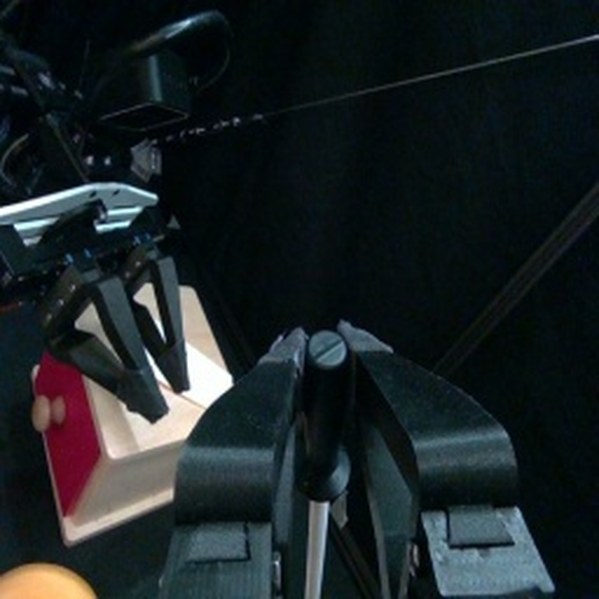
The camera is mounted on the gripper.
Input: Estimate the camera's range to point (263,436). Tell me briefly.
Output: That's 3.0 in.
Input: What's the depth to point (232,569)? Tell me briefly.
Output: It's 2.6 in away.
Input: What's the depth of point (401,286) in this frame? Tell me briefly.
Output: 18.1 in, roughly.
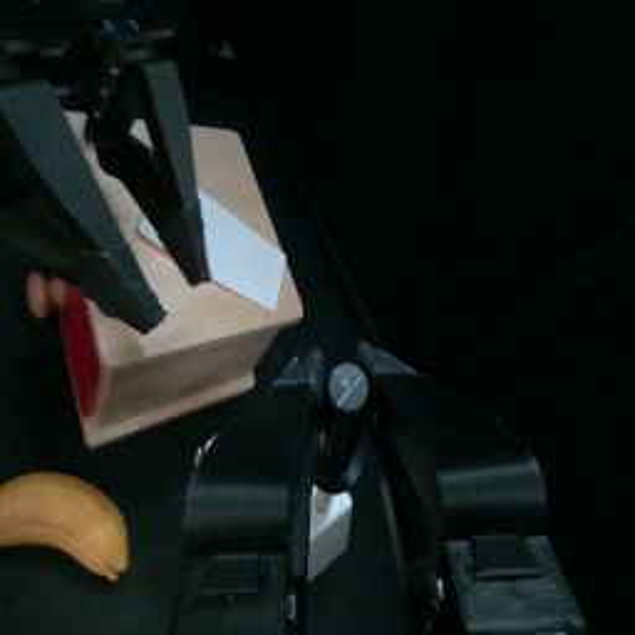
Input: Estimate the camera's range to point (522,159). Tell me briefly.
Output: That's 12.9 in.
Input: What's the depth to point (222,256)? Tell me briefly.
Output: It's 11.2 in away.
Input: What's the depth of point (410,197) in this frame? Tell me briefly.
Output: 16.1 in, roughly.
